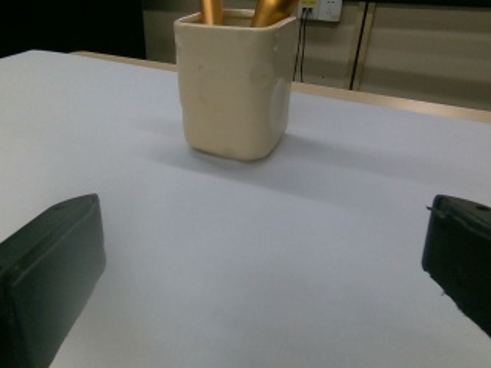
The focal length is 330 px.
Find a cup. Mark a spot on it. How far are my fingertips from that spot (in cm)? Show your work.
Where the fingertips would meet: at (258, 208), depth ≈ 11.2 cm
Cup: at (233, 57), depth ≈ 23.4 cm
Ahead = object depth − fingertip depth = 23.4 − 11.2 = 12.2 cm
Right of the fingertips ≈ -0.7 cm
Down from the fingertips ≈ -9.8 cm
Total distance = √(ahead² + right² + down²) = √(12.2² + (-0.7)² + (-9.8)²) = 15.7 cm
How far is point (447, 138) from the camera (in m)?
0.323
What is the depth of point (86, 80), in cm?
47.9
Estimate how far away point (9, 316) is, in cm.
5.6
